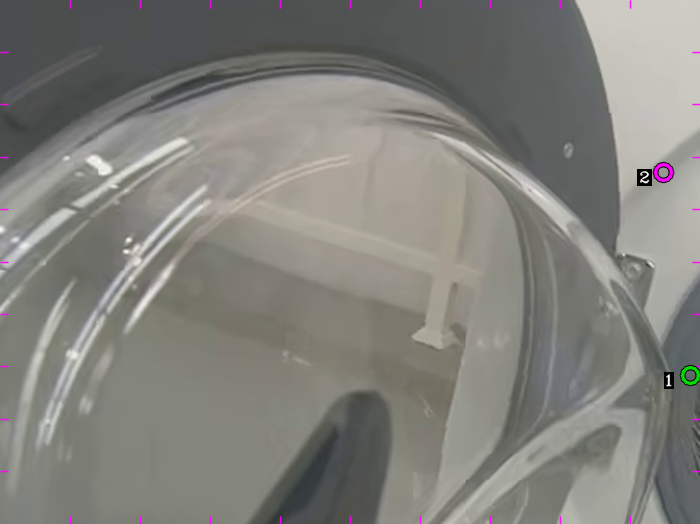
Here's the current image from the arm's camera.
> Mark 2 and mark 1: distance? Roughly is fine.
~123 mm.
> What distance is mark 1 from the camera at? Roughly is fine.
~449 mm.
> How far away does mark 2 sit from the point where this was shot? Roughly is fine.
~432 mm.
